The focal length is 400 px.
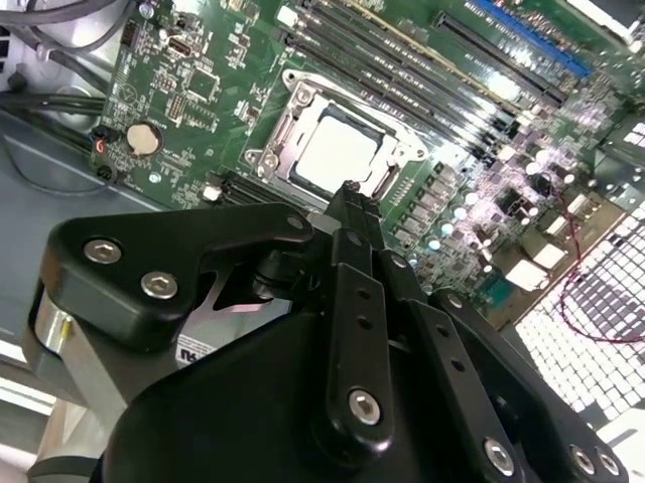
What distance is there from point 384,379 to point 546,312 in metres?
0.232

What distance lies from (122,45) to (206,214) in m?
0.196

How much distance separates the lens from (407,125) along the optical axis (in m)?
0.248

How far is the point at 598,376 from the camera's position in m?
0.205

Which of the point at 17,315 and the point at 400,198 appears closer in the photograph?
the point at 17,315

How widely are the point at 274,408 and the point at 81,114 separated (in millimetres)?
274

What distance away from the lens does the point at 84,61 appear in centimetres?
25.5

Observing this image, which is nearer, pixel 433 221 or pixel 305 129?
pixel 305 129

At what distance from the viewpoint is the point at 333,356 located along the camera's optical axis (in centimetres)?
6.9

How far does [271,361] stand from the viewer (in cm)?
7.2

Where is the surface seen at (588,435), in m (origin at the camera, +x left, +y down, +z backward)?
(-0.057, 0.042, -0.084)

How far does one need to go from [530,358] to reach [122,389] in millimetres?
254

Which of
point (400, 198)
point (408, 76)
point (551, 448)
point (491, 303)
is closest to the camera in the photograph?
point (551, 448)

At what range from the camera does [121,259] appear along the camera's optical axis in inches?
2.87

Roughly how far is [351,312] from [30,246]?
0.192m

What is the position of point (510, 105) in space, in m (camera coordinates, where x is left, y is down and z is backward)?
(-0.113, -0.080, -0.237)

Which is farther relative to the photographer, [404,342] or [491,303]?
[491,303]

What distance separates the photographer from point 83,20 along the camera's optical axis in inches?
9.48

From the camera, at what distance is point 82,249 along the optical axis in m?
0.070

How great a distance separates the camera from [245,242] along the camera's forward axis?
9.6 cm

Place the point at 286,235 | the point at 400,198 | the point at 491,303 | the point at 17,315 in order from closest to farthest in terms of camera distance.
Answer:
the point at 286,235
the point at 17,315
the point at 400,198
the point at 491,303

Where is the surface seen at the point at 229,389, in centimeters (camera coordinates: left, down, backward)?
(1.5, 2.4, -6.3)

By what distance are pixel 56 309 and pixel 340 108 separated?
203 mm
